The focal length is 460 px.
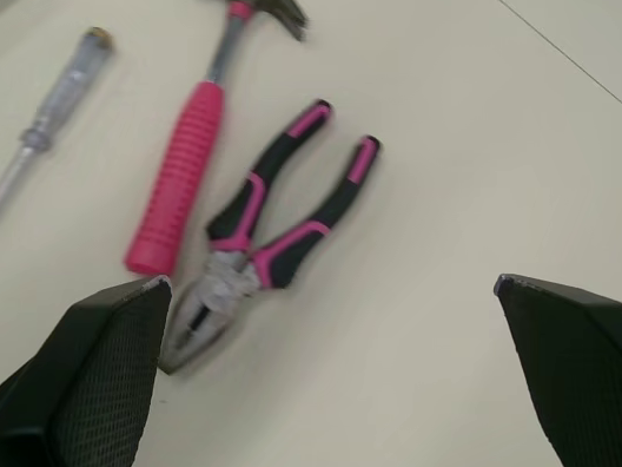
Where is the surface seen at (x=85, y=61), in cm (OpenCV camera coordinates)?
(-11.4, -8.7, 23.2)

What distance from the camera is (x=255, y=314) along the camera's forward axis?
22.2cm

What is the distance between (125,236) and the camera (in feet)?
0.721

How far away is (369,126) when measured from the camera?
25.6cm

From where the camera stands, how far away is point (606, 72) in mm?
315

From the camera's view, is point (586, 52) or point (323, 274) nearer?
point (323, 274)

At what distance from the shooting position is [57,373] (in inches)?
2.35

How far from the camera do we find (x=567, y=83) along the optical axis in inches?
12.03

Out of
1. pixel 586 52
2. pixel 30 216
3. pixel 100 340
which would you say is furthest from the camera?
pixel 586 52

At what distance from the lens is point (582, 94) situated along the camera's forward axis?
1.004 ft

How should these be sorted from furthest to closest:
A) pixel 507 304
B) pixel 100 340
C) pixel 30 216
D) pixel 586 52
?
pixel 586 52, pixel 30 216, pixel 507 304, pixel 100 340

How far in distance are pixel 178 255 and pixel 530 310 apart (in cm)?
16.5

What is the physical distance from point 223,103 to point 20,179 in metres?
0.104

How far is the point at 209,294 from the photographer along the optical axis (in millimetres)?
204

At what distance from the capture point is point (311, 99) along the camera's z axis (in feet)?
0.831

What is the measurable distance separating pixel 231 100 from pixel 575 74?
9.02 inches

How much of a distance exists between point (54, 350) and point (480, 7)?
32.4 centimetres

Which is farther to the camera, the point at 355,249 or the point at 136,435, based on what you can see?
the point at 355,249

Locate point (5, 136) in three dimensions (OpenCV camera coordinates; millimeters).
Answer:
(-147, -47, 217)

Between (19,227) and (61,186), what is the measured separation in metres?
0.026

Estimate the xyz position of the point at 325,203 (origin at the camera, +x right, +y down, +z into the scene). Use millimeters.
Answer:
(7, -14, 226)

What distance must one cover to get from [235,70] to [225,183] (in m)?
0.064

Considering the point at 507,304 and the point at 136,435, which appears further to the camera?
the point at 507,304
